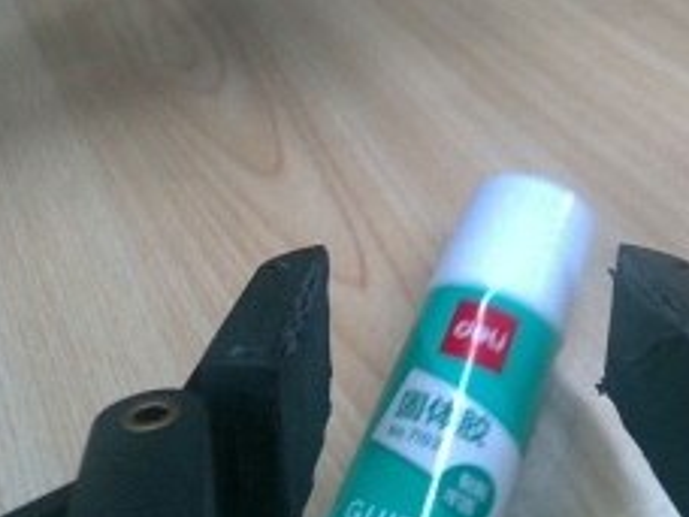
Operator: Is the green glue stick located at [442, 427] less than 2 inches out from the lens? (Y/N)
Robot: N
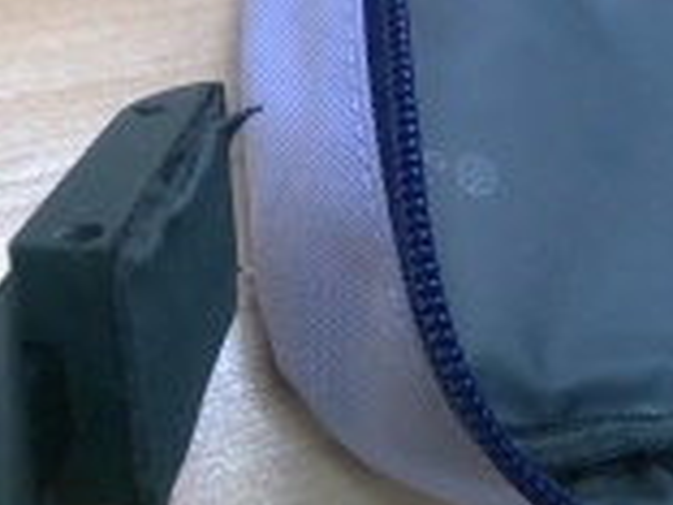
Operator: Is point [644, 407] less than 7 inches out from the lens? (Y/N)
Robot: Y
